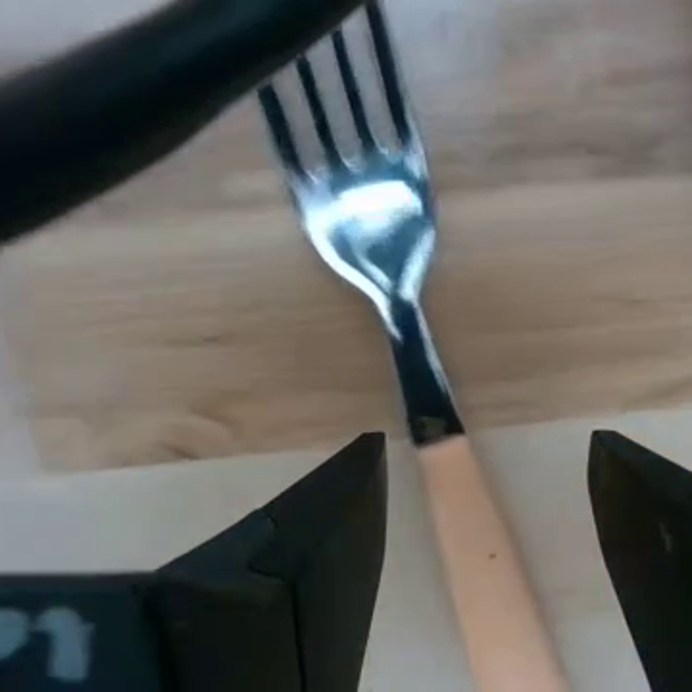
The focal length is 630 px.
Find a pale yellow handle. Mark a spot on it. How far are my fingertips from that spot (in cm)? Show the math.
Where the fingertips would meet: at (496, 461), depth ≈ 11.0 cm
Pale yellow handle: at (514, 662), depth ≈ 13.1 cm
Forward = object depth − fingertip depth = 13.1 − 11.0 = 2.1 cm
Right of the fingertips ≈ 0.6 cm
Down from the fingertips ≈ 4.7 cm
Straight-line distance = √(forward² + right² + down²) = √(2.1² + 0.6² + 4.7²) = 5.2 cm
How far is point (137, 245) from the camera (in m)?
0.110
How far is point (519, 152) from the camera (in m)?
0.113
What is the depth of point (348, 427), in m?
0.120
